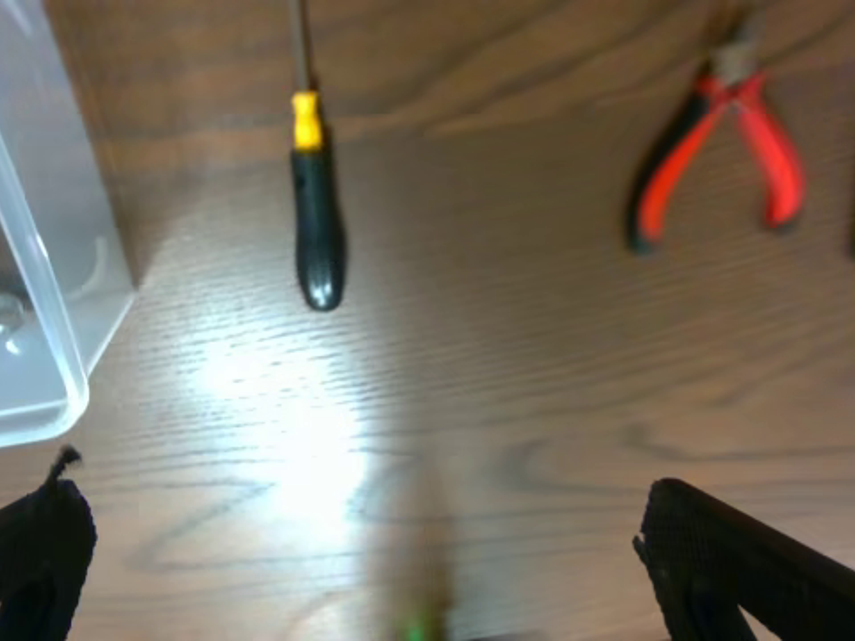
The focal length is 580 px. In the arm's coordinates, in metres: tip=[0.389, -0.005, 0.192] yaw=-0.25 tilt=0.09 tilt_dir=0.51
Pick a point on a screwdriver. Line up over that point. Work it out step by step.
Screwdriver: pixel (321, 246)
Spot straight below the gripper: (337, 251)
Offset right in the picture ≈ -0.007 m
Offset up in the picture ≈ 0.002 m
Picture right, in the arm's axes = (cos(yaw), sin(yaw)) = (cos(-0.25), sin(-0.25)) = (0.969, -0.247)
Picture up, in the arm's axes = (-sin(yaw), cos(yaw)) = (0.247, 0.969)
Move = offset right · picture right + offset up · picture up = -0.007 · (0.969, -0.247) + 0.002 · (0.247, 0.969) = (-0.006, 0.004) m
Target = tip + move = (0.389, -0.005) + (-0.006, 0.004) = (0.383, -0.001) m
Length of the move = √((-0.006)² + 0.004²) = 0.007 m
Lined up to begin with (within 0.02 m)? 0.007 < 0.02, so yes
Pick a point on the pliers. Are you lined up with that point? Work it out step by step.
Pliers: pixel (729, 88)
Spot straight below the gripper: (337, 251)
Offset right in the picture ≈ 0.173 m
Offset up in the picture ≈ 0.072 m
Picture right, in the arm's axes = (cos(yaw), sin(yaw)) = (cos(-0.25), sin(-0.25)) = (0.969, -0.247)
Picture up, in the arm's axes = (-sin(yaw), cos(yaw)) = (0.247, 0.969)
Move = offset right · picture right + offset up · picture up = 0.173 · (0.969, -0.247) + 0.072 · (0.247, 0.969) = (0.185, 0.027) m
Target = tip + move = (0.389, -0.005) + (0.185, 0.027) = (0.574, 0.022) m
Length of the move = √(0.185² + 0.027²) = 0.187 m
Lined up (within 0.02 m)? 0.187 ≥ 0.02, so no
